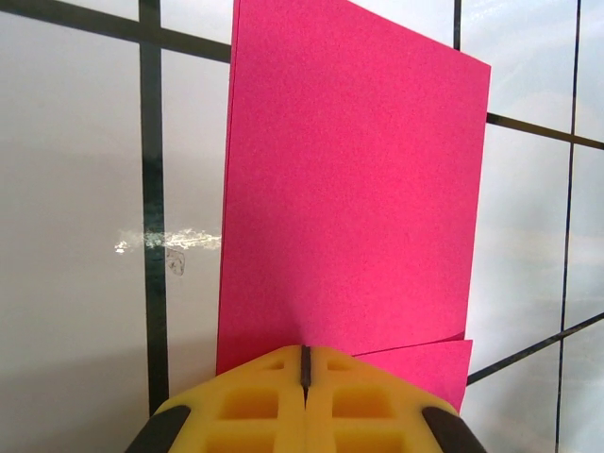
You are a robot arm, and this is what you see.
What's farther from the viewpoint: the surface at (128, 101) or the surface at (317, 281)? surface at (317, 281)
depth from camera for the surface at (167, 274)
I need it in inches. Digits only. 3.0
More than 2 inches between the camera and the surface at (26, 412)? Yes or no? yes
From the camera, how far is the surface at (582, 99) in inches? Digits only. 7.4
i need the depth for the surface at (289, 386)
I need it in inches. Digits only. 2.8
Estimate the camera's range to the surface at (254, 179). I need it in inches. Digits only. 3.4
